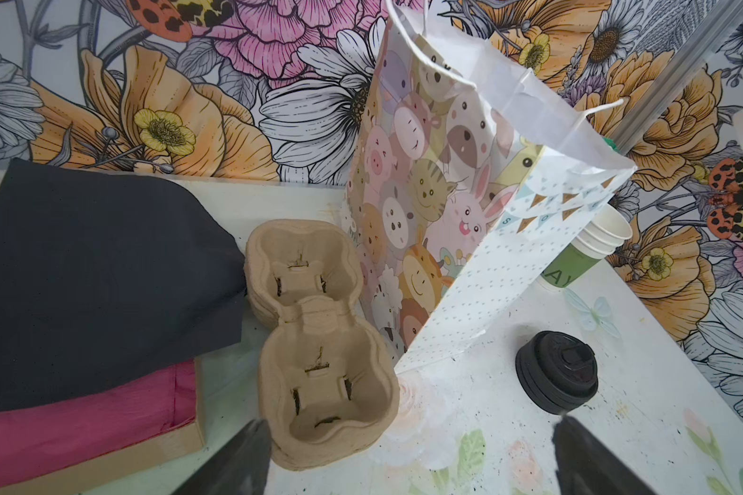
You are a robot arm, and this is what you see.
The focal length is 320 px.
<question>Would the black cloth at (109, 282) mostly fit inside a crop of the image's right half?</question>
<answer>no</answer>
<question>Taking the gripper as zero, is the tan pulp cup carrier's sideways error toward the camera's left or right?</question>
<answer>left</answer>
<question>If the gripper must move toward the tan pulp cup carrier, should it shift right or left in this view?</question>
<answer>left</answer>
